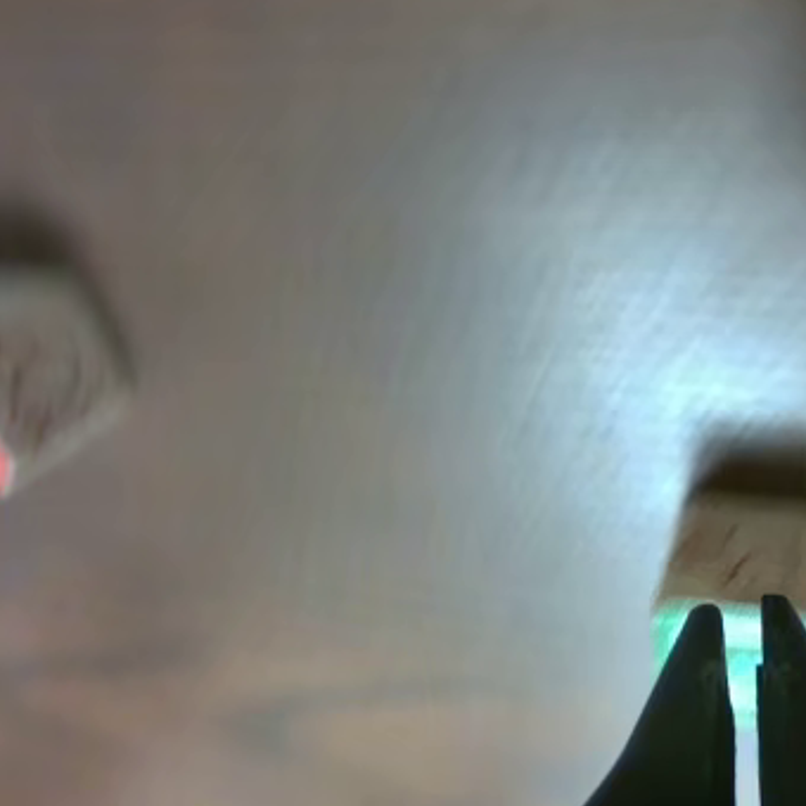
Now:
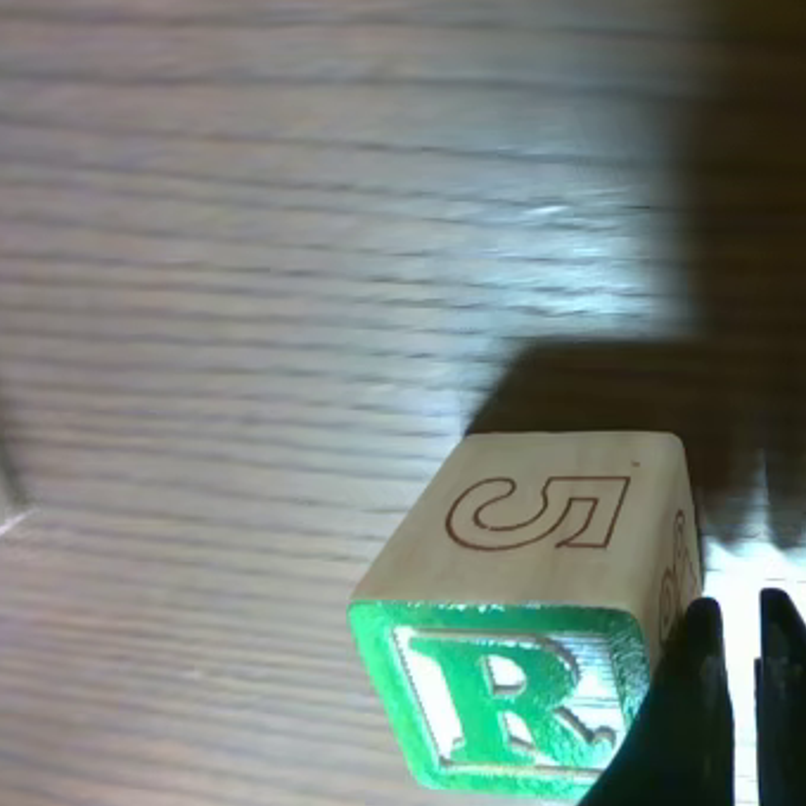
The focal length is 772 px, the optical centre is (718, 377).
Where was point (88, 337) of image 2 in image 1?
[168, 254]
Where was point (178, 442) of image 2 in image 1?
[229, 325]
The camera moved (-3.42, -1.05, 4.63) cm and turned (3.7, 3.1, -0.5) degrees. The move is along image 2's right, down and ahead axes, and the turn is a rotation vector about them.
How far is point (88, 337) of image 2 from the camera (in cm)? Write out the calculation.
In image 1: (168, 254)
Lens distortion: too large to triangulate
Depth ≈ 9.9 cm
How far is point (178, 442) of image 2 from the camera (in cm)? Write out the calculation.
In image 1: (229, 325)
Lens distortion: small
Corrected for the turn = (229, 325) rotated by (-3.7, -3.1, 0.5) degrees = (170, 369)
Parallax in y = 369 - 442 = -73 px
Pixels from centre = 369 - 377 = -8 px
Depth = (focal length × move down - pixels from centre × move ahead) / parallax = (772 × (-1.05) - (-8) × 4.63) / (-73) = (-810.6 - (-37.04)) / (-73) = -773.56 / (-73) = 10.6 cm
